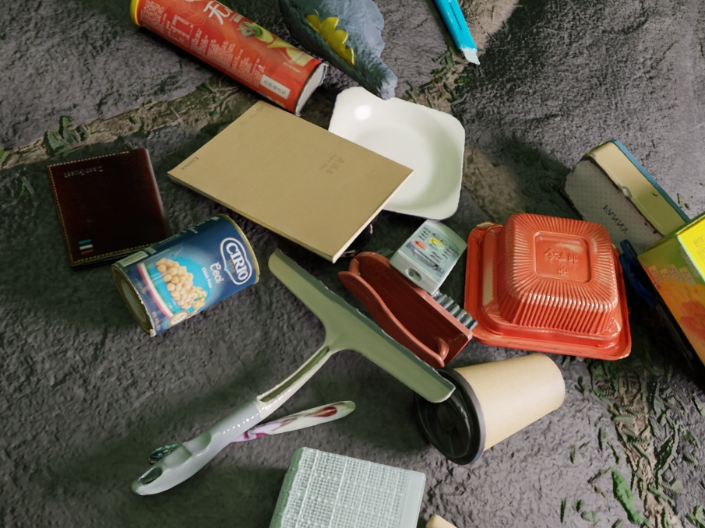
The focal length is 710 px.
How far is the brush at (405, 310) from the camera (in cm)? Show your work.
Edges: (349, 263), (457, 354)
Actual span across the view ~ 14.4 cm
Apparent span = sqrt((457 - 349)**2 + (354 - 263)**2) = 141 px
Distance from the camera = focal length * actual span / apparent span = 710 * 14.4 / 141 = 72.5 cm
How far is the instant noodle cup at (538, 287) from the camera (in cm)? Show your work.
Edges: (464, 289), (625, 289)
Actual span across the view ~ 17.6 cm
Apparent span = 625 - 464 = 161 px
Distance from the camera = focal length * actual span / apparent span = 710 * 17.6 / 161 = 77.6 cm
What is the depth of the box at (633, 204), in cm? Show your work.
Edges: (582, 157), (658, 241)
Actual span across the view ~ 13.9 cm
Apparent span = sqrt((658 - 582)**2 + (241 - 157)**2) = 113 px
Distance from the camera = focal length * actual span / apparent span = 710 * 13.9 / 113 = 87.3 cm
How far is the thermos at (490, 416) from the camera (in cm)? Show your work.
Edges: (425, 437), (550, 358)
Actual span across the view ~ 14.4 cm
Apparent span = sqrt((550 - 425)**2 + (437 - 358)**2) = 148 px
Distance from the camera = focal length * actual span / apparent span = 710 * 14.4 / 148 = 69.1 cm
